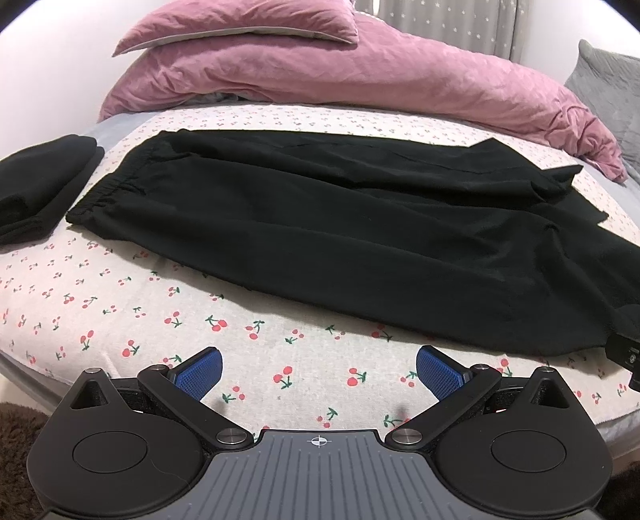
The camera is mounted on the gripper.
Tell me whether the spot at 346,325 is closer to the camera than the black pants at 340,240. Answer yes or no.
Yes.
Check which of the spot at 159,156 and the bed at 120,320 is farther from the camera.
spot at 159,156
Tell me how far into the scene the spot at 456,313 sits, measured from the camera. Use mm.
207
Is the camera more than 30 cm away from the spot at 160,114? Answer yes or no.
Yes.
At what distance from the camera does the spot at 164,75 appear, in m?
0.552
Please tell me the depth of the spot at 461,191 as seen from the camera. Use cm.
32.3
